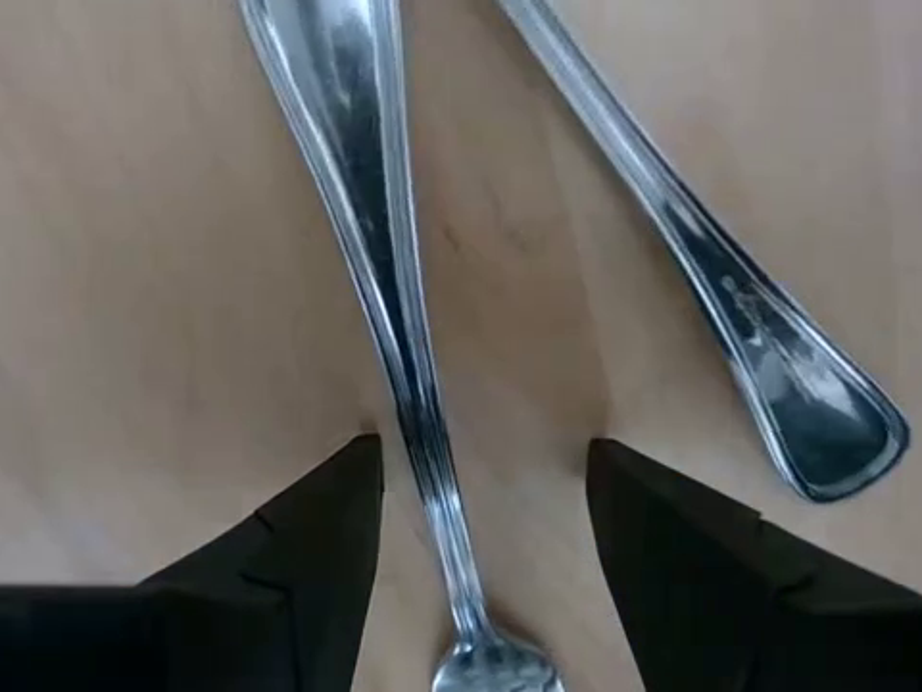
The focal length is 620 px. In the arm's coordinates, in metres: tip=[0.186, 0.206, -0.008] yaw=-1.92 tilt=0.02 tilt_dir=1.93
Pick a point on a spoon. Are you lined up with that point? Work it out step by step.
Spoon: pixel (325, 41)
Where the gripper would land: (488, 452)
Error right in the image ≈ -0.025 m
Error up in the image ≈ 0.064 m
Image right, in the arm's axes = (cos(yaw), sin(yaw)) = (cos(-1.92), sin(-1.92)) = (-0.342, -0.940)
Image up, in the arm's axes = (-sin(yaw), cos(yaw)) = (0.940, -0.342)
Move = error right × image right + error up × image up = -0.025 × (-0.342, -0.940) + 0.064 × (0.940, -0.342) = (0.069, 0.002) m
New position = tip + move = (0.186, 0.206) + (0.069, 0.002) = (0.255, 0.208) m
Length of the move = √(0.069² + 0.002²) = 0.069 m
Lined up (within 0.02 m)? 0.069 ≥ 0.02, so no
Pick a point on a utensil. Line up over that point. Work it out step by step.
Utensil: pixel (834, 429)
Where the gripper would land: (488, 452)
Error right in the image ≈ 0.060 m
Error up in the image ≈ 0.005 m
Image right, in the arm's axes = (cos(yaw), sin(yaw)) = (cos(-1.92), sin(-1.92)) = (-0.342, -0.940)
Image up, in the arm's axes = (-sin(yaw), cos(yaw)) = (0.940, -0.342)
Move = error right × image right + error up × image up = 0.060 × (-0.342, -0.940) + 0.005 × (0.940, -0.342) = (-0.016, -0.058) m
New position = tip + move = (0.186, 0.206) + (-0.016, -0.058) = (0.170, 0.148) m
Length of the move = √((-0.016)² + (-0.058)²) = 0.060 m
Already lined up (within 0.02 m)? 0.060 ≥ 0.02, so no
